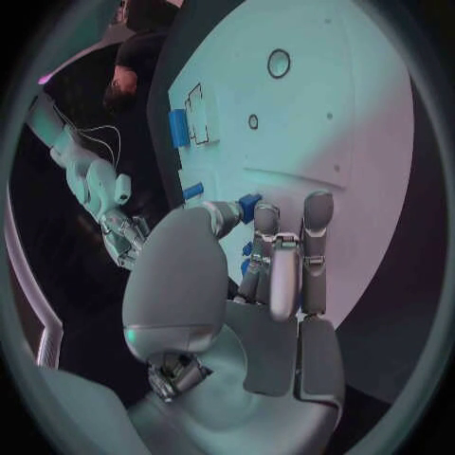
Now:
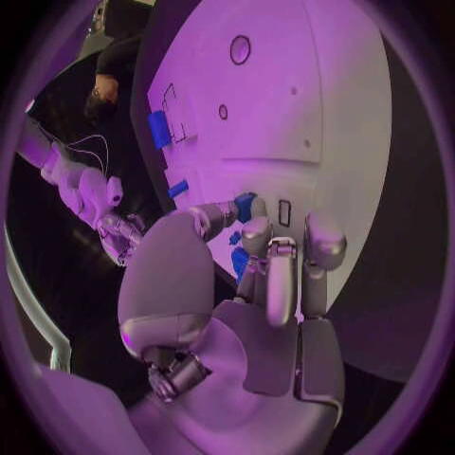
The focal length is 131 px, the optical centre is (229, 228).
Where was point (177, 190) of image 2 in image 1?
[192, 192]
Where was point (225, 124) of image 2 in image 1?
[254, 134]
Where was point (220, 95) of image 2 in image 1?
[252, 104]
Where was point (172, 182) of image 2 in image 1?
[186, 184]
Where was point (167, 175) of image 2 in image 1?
[181, 176]
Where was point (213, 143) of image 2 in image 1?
[238, 151]
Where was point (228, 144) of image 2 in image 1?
[255, 155]
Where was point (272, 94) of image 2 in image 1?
[307, 113]
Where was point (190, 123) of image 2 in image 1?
[214, 127]
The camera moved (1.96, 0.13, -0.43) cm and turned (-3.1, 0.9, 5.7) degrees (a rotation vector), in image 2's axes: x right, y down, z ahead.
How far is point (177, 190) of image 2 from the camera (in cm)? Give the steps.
In image 1: (192, 192)
Lens distortion: too large to triangulate
Estimated depth ~ 21.2 cm
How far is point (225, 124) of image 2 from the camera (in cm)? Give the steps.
In image 1: (254, 134)
Lens distortion: too large to triangulate
Estimated depth ~ 12.1 cm
